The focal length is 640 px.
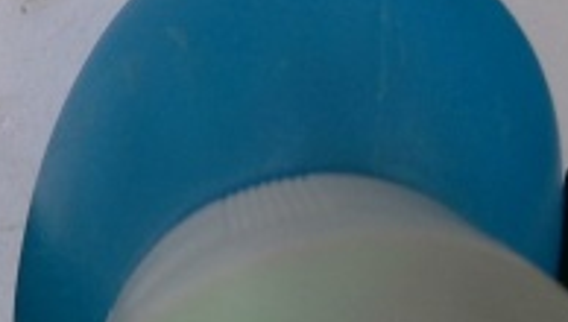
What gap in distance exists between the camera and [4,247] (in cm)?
22.3

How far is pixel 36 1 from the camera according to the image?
0.681 feet

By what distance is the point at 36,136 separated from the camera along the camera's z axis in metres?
0.217

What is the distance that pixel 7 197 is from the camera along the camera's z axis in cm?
21.9
